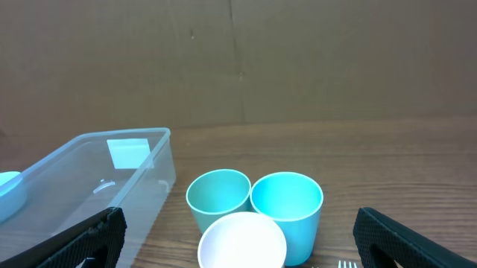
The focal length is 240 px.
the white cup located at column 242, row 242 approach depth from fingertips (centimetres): 8.9
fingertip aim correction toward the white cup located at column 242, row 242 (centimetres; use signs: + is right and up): [0.5, -11.3]
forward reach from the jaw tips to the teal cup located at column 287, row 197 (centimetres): 16.5
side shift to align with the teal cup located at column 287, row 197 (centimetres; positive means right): 6.1
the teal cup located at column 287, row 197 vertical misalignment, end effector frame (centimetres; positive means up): -12.4
